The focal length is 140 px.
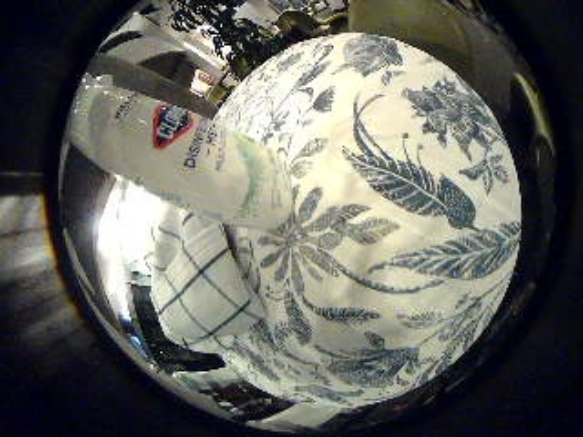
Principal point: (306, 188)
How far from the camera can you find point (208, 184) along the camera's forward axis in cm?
6.9

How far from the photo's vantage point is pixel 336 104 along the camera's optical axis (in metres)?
0.132

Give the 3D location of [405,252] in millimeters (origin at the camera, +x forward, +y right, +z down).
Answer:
(71, 61, 44)

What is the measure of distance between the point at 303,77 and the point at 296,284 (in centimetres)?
26.8

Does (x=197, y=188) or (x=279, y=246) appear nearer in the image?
(x=197, y=188)

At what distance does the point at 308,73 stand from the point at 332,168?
0.555 feet

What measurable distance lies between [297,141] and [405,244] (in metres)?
0.138

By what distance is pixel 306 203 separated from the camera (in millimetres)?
122

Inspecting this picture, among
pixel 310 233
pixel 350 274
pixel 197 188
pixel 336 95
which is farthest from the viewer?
pixel 336 95

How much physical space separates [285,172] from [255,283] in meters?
0.134

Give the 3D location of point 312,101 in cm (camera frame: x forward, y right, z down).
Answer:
(15.4, 0.4, -10.2)

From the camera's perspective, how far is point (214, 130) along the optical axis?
81 mm

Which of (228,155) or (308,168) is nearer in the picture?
(228,155)

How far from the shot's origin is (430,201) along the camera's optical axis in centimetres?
7.0

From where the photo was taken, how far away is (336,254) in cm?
9.6

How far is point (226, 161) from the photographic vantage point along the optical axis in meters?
0.081

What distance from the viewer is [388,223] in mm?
82

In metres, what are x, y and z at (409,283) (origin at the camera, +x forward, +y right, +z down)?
(0.063, 0.064, 0.064)

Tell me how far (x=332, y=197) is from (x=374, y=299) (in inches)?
3.29

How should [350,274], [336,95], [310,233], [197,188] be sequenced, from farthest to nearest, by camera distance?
[336,95]
[310,233]
[350,274]
[197,188]

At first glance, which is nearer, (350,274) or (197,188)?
(197,188)

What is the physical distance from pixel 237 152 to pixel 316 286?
0.122 metres

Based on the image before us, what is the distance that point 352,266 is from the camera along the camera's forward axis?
0.285 feet
